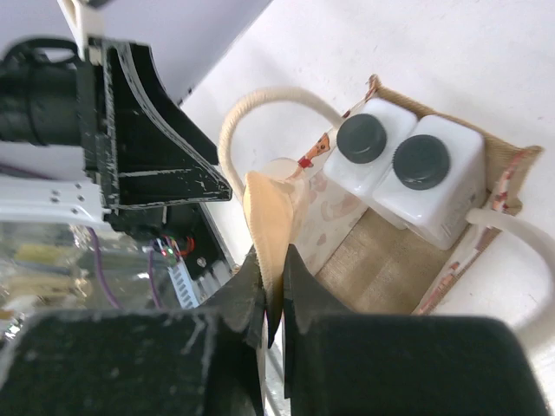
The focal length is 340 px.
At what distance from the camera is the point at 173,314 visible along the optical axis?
1.36 inches

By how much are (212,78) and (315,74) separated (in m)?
0.23

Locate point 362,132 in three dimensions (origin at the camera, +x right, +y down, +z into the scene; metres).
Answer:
(0.061, -0.057, 0.244)

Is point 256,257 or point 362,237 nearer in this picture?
point 256,257

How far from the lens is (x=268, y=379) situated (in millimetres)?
438

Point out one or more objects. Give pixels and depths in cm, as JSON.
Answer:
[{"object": "cream bottle", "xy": [269, 217], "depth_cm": 11.7}]

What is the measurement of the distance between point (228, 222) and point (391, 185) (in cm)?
33.4

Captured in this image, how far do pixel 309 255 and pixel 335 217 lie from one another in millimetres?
52

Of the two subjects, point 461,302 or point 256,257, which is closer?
point 256,257

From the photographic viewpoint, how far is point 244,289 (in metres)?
0.09

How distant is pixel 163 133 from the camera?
21.6 cm

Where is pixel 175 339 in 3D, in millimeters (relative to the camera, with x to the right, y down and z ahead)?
(-10, 13, 33)

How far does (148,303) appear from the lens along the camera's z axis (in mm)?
592

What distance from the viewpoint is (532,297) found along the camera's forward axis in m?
0.31

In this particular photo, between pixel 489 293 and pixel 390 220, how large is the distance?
119mm

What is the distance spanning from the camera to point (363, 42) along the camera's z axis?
1.549ft

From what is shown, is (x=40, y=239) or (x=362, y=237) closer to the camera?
(x=362, y=237)

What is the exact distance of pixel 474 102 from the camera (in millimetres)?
377
